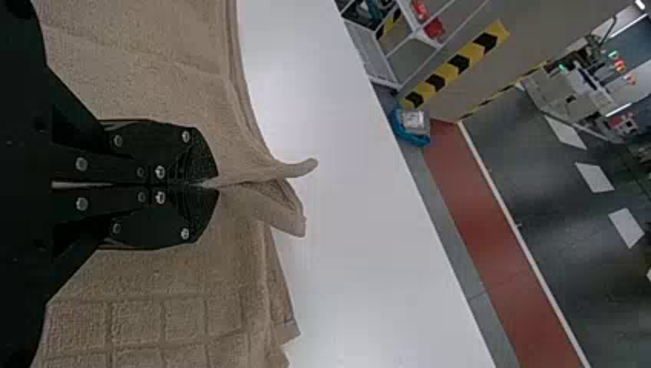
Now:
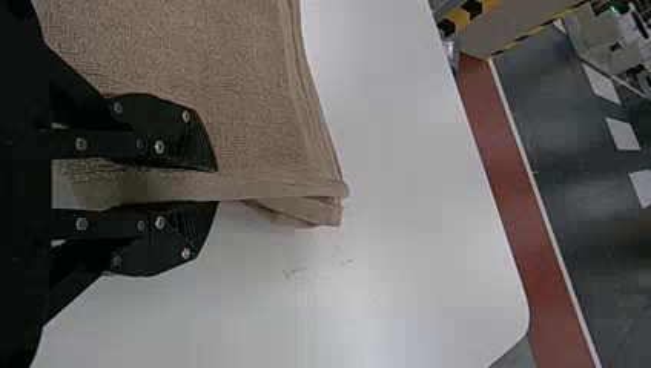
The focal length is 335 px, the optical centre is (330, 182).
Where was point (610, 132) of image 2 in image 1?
[582, 176]
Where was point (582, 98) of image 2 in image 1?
[550, 148]
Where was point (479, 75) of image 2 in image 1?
[451, 137]
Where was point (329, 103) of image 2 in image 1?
[293, 254]
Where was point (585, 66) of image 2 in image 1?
[548, 118]
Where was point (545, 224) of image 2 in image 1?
[536, 277]
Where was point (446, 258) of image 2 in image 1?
out of view
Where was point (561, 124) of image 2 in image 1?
[535, 175]
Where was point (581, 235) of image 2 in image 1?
[573, 284]
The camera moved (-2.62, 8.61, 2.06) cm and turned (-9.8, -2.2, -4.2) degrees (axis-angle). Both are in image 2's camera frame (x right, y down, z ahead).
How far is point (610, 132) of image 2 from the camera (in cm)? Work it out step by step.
In image 1: (582, 176)
Lens distortion: small
Corrected for the turn = (582, 176) rotated by (9.8, 2.2, 4.2) degrees = (608, 137)
Shift in y = 137 − 132 = 5 px, too small to triangulate
Depth ≈ 522.9 cm
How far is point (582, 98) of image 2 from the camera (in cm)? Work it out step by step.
In image 1: (550, 148)
Lens distortion: small
Corrected for the turn = (550, 148) rotated by (9.8, 2.2, 4.2) degrees = (580, 105)
Shift in y = 105 − 98 = 7 px, too small to triangulate
Depth ≈ 474.9 cm
